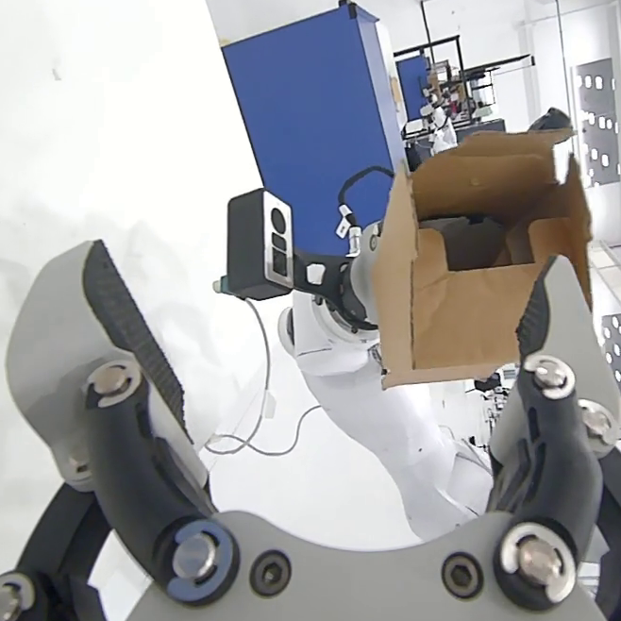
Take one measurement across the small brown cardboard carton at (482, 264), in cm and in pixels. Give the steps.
Real size ≈ 9.6 cm
Opposite edges: (472, 136), (491, 373)
Size in the image = sqrt((491 - 472)^2 + (373 - 136)^2) = 238 px
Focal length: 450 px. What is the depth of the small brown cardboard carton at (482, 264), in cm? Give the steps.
Distance from the camera = focal length * real size / size in the image = 450 * 9.6 / 238 = 18.2 cm
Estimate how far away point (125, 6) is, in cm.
44.6
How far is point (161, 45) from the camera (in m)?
0.49
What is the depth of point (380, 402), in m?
0.46
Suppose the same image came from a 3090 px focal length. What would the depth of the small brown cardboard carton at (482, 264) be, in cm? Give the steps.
Distance from the camera = focal length * real size / size in the image = 3090 * 9.6 / 238 = 124.6 cm
